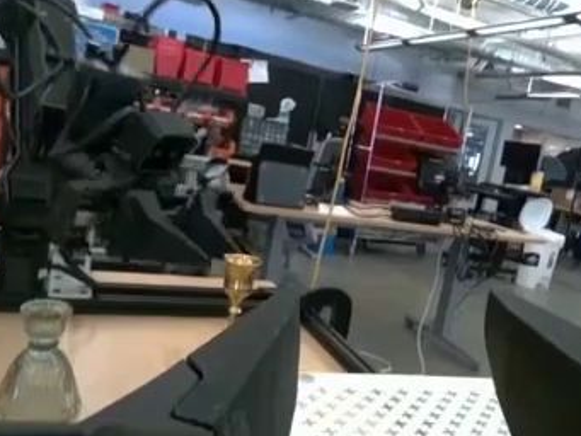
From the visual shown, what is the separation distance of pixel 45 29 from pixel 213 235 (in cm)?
31.8

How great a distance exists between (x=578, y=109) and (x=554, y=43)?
73.4 centimetres

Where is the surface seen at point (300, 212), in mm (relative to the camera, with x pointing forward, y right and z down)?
(2477, 52, -27)

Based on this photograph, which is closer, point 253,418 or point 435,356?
point 253,418

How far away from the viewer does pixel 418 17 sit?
531.9 centimetres

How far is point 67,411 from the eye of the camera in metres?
0.479

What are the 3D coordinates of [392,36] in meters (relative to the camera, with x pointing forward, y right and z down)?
(5.465, 1.033, -1.818)

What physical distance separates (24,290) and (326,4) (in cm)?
506.9

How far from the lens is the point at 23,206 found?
64.8 cm

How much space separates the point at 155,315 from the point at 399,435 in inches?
21.04

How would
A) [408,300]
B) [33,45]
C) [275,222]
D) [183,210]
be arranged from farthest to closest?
1. [408,300]
2. [275,222]
3. [33,45]
4. [183,210]

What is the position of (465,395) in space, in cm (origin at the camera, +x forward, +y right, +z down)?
(31.7, 10.4, 10.5)

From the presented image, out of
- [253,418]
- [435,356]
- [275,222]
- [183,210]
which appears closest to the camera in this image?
[253,418]

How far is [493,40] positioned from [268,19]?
225.7 centimetres

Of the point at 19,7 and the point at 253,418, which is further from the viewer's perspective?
the point at 19,7

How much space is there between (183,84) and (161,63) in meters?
0.117

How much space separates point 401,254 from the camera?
540.8cm

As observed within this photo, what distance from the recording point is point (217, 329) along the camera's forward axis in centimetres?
73.1

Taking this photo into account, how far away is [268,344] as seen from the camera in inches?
3.17

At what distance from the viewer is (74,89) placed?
19.63 inches

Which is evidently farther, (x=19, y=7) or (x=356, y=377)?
(x=19, y=7)

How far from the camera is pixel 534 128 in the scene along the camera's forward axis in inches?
219.79

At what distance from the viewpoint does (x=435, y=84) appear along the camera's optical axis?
5572mm
